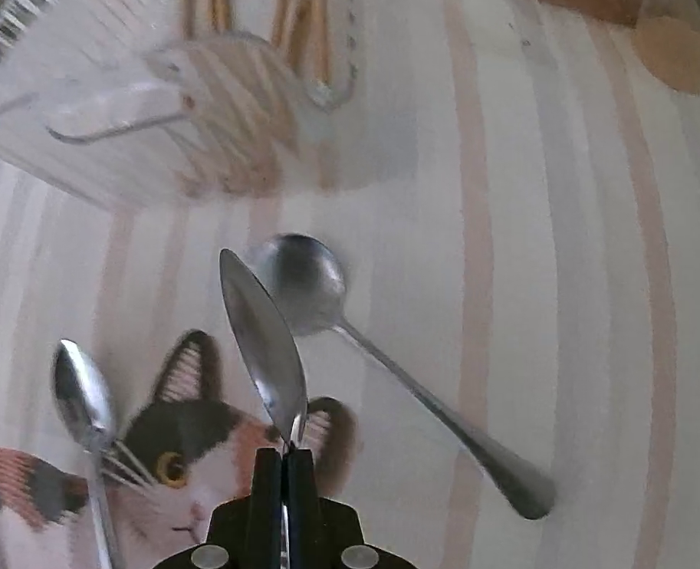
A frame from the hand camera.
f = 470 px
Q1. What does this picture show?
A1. A black gripper holds a metal spoon above a striped cloth with a cat's face on it, where two more spoons lie near a clear container.

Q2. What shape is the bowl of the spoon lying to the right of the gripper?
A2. It is round.

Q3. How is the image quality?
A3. Dim and slightly blurry

Q4. Could you estimate how far the surface at (585, 548) is from the camera?
A4. 14.6 cm

